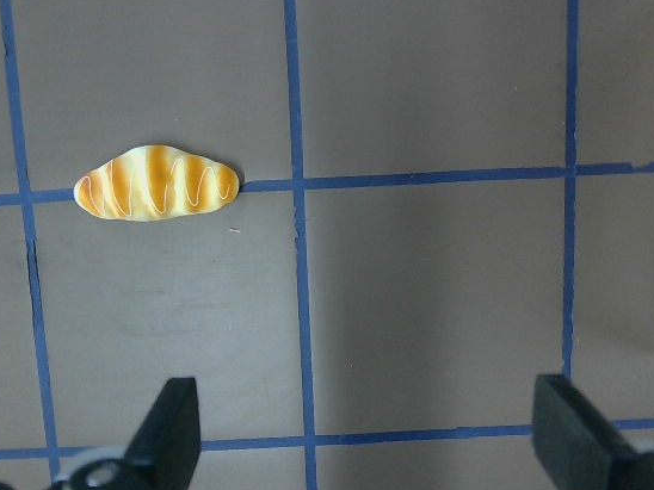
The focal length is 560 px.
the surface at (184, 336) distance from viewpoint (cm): 51.1
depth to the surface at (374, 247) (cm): 50.4
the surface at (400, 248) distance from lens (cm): 50.4
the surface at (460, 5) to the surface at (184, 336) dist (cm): 38.1
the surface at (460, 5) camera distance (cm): 48.0
